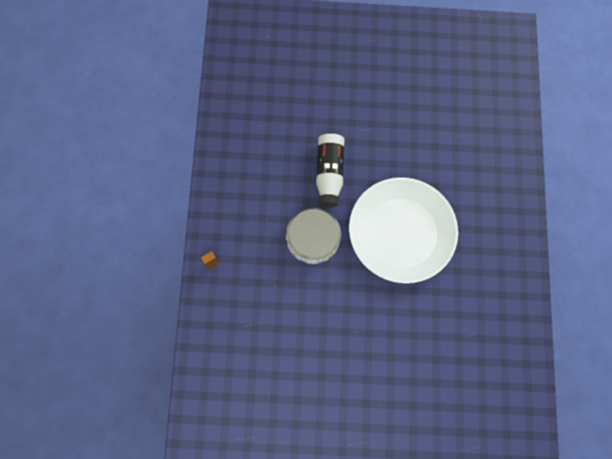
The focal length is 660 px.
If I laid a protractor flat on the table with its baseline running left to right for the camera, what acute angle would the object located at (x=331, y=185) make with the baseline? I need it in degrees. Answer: about 87°
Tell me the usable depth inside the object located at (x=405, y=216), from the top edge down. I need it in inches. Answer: about 0.8 inches
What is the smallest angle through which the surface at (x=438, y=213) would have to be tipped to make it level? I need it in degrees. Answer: about 39°
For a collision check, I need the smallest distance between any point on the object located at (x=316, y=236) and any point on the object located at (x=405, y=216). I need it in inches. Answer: about 0.6 inches
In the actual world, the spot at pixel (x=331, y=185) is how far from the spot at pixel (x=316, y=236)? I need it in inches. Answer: about 3.4 inches
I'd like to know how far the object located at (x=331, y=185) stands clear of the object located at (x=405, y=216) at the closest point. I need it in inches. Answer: about 1.0 inches
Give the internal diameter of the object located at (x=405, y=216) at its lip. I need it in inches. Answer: about 6.6 inches
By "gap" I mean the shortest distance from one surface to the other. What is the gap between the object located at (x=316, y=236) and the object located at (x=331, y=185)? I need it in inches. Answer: about 0.4 inches
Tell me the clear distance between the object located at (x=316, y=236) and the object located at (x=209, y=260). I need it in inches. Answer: about 4.4 inches
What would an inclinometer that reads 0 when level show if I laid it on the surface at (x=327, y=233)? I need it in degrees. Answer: about 0°
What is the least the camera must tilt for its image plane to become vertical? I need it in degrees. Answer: about 75°
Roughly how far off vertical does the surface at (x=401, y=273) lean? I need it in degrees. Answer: about 51°
